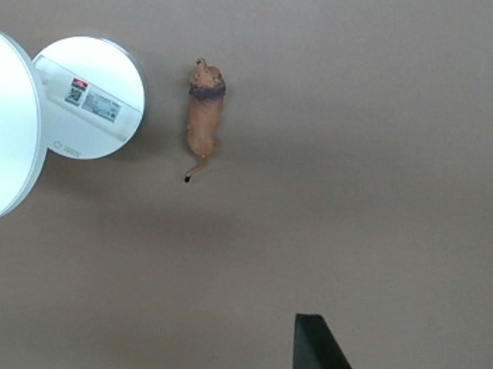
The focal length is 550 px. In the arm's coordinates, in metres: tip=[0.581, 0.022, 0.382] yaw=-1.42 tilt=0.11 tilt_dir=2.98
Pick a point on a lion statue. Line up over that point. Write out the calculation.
Lion statue: pixel (202, 115)
Spot straight below the gripper: (173, 108)
Gap right in the picture ~ 0.029 m
Gap up in the picture ~ 0.003 m
Picture right, in the arm's axes = (cos(yaw), sin(yaw)) = (cos(-1.42), sin(-1.42)) = (0.150, -0.989)
Picture up, in the arm's axes = (-sin(yaw), cos(yaw)) = (0.989, 0.150)
Move = gap right * picture right + gap up * picture up = 0.029 * (0.150, -0.989) + 0.003 * (0.989, 0.150) = (0.007, -0.028) m
Goal = tip + move = (0.581, 0.022) + (0.007, -0.028) = (0.588, -0.006) m
Length of the move = sqrt(0.007**2 + (-0.028)**2) = 0.029 m
Already lined up (within 0.02 m)? 0.029 >= 0.02, so no
